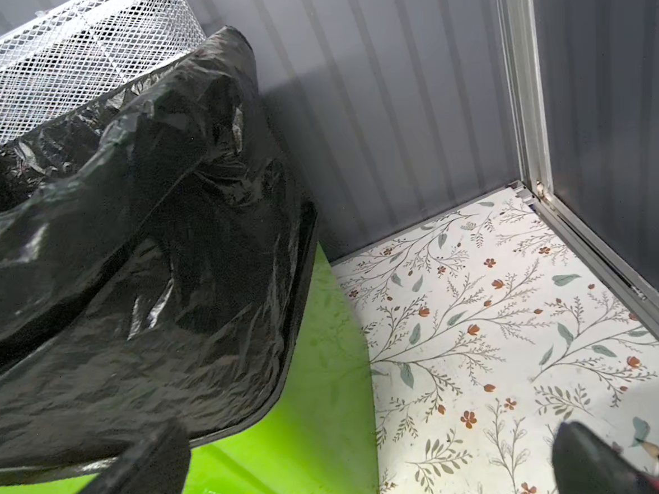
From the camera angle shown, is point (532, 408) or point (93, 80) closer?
point (532, 408)

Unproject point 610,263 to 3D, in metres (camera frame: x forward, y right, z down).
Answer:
(0.481, 0.389, 0.022)

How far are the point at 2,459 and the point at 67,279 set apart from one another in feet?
0.470

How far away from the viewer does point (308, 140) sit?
583 millimetres

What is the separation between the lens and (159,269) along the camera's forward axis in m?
0.177

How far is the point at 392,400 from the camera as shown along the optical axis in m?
0.449

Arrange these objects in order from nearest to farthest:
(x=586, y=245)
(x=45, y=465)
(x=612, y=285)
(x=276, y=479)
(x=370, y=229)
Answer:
(x=45, y=465) < (x=276, y=479) < (x=612, y=285) < (x=586, y=245) < (x=370, y=229)

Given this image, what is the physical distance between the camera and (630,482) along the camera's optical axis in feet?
0.222

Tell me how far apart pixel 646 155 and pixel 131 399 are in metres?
0.474

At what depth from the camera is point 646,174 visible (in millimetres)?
360

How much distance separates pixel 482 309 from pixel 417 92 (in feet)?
1.020

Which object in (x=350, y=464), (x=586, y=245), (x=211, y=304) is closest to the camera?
(x=211, y=304)

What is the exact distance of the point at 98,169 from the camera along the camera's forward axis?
14.4 centimetres

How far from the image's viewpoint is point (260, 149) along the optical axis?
264mm

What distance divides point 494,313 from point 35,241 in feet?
1.495

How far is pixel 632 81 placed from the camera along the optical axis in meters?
0.329

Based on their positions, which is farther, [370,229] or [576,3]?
[370,229]

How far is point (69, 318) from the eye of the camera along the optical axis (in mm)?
163

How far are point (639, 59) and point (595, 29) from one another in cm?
6.8

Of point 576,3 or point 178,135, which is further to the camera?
point 576,3

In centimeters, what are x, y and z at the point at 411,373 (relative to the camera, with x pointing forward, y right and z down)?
(46.1, 10.2, 14.5)

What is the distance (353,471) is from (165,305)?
253mm

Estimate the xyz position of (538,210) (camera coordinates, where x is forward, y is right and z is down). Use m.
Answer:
(0.553, 0.328, -0.054)
